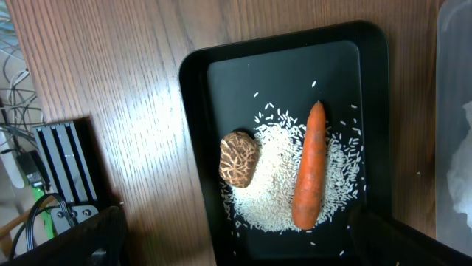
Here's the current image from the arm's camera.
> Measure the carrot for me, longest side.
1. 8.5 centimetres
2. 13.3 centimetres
2.
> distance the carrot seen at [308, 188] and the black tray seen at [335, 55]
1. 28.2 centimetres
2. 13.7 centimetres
2.
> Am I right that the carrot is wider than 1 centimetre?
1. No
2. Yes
2.
